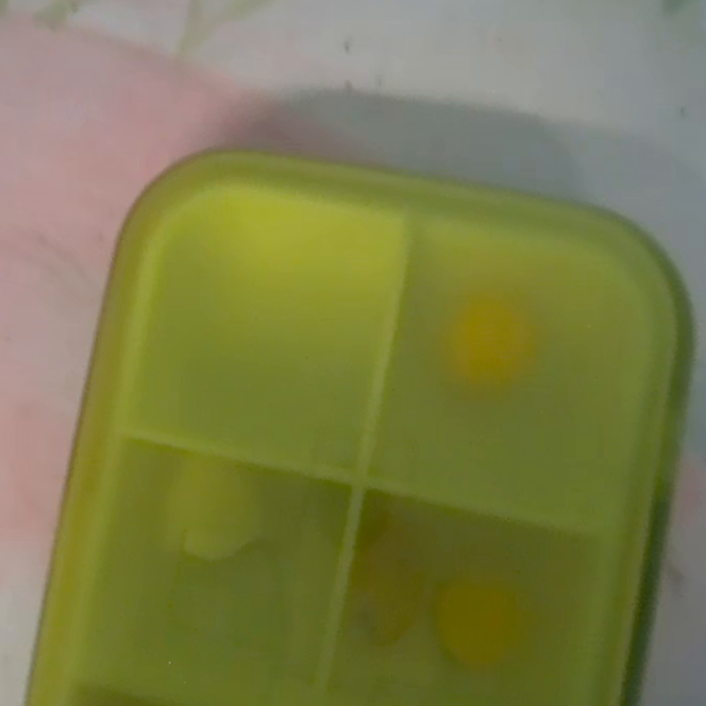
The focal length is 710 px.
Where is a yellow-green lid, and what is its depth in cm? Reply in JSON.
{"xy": [362, 366], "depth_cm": 8.2}
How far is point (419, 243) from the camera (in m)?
0.082
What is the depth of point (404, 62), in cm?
10.9
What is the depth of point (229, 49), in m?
0.110
